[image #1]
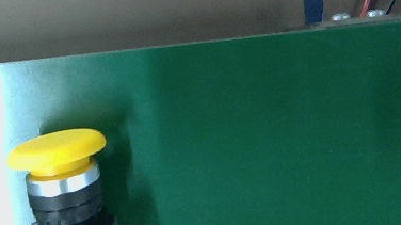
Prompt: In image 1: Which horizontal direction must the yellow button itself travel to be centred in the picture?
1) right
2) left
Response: 1

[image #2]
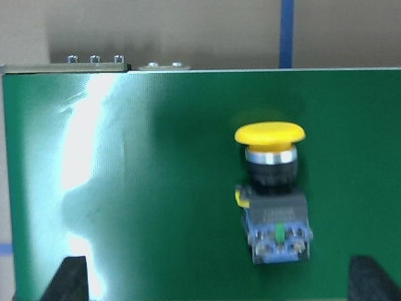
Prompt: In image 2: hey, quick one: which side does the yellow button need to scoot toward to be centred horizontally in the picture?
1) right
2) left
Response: 2

